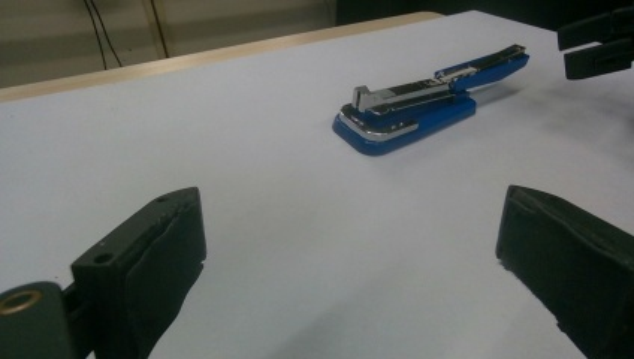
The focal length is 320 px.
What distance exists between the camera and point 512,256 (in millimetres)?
87

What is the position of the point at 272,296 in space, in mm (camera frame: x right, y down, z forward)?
(-21, 57, 157)

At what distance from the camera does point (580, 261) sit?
0.067 m

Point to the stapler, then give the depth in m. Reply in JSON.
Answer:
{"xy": [426, 96], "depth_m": 0.269}

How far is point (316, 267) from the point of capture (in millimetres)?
170

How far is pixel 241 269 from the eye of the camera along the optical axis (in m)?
0.168

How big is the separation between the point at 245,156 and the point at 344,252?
0.353 feet

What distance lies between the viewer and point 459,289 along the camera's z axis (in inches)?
6.41

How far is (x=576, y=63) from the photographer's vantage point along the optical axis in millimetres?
271

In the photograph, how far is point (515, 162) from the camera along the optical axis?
24.5 cm

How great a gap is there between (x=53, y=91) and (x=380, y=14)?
3.691 feet

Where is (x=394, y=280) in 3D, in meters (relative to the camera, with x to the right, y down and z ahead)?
(0.040, 0.052, 0.165)

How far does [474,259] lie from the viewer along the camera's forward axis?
177 millimetres

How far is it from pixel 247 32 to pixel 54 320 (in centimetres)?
163.2

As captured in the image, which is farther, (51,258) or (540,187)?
(540,187)

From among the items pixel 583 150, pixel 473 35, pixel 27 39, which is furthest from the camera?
pixel 27 39

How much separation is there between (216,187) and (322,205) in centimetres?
7.1

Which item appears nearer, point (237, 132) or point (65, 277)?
point (65, 277)
